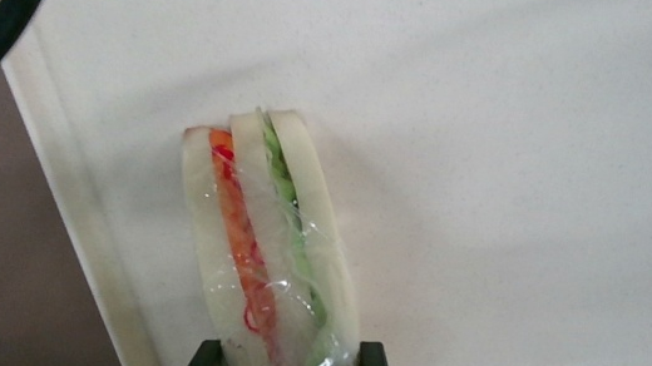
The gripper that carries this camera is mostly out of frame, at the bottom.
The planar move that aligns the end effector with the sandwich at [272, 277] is 0.6 centimeters to the left and 3.2 centimeters up.
